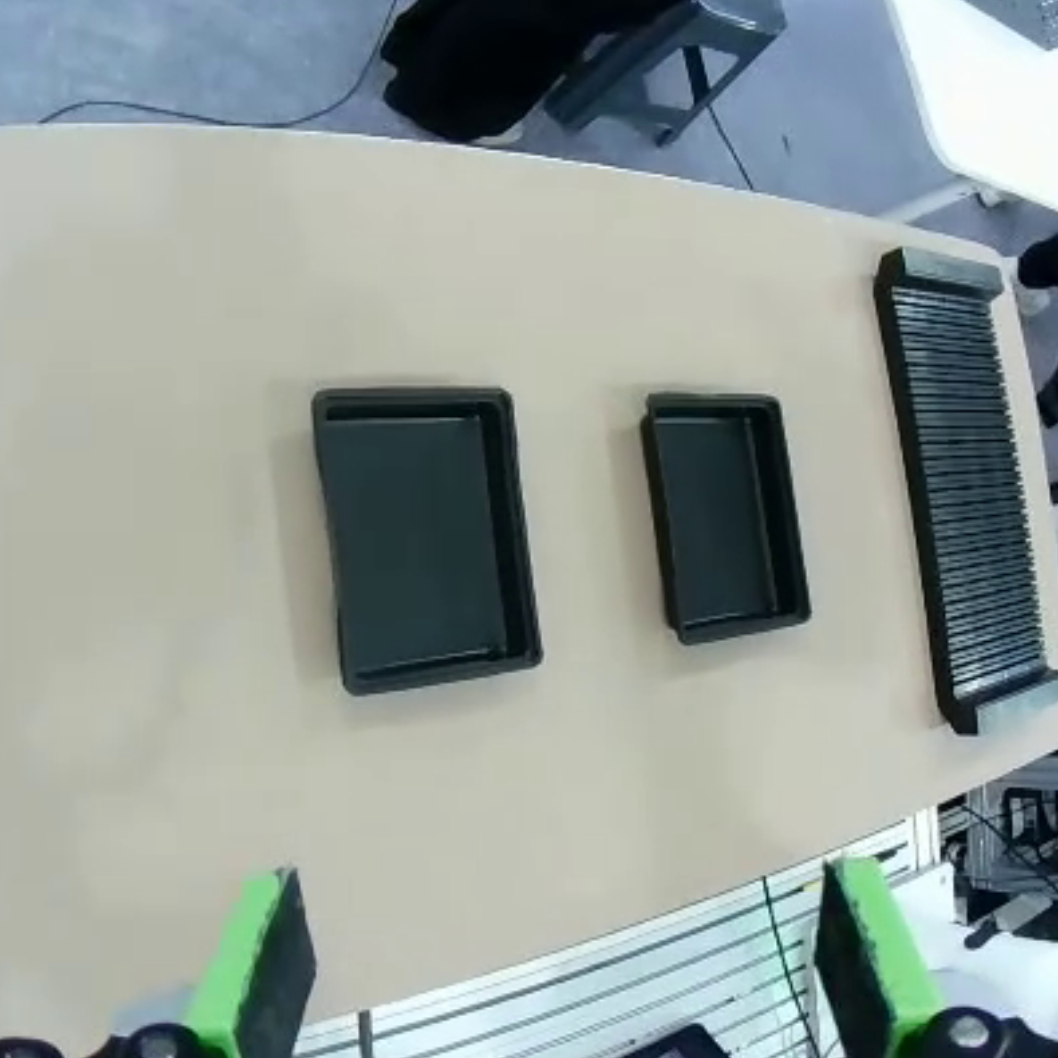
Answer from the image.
Toward the long black ribbed rack located at [995, 676], the shallow black plastic tray located at [416, 462] must move in the image in this vertical direction: down.
If the long black ribbed rack located at [995, 676] were picked up and set down at the shallow black plastic tray located at [416, 462], it would have traveled across the image to the left.
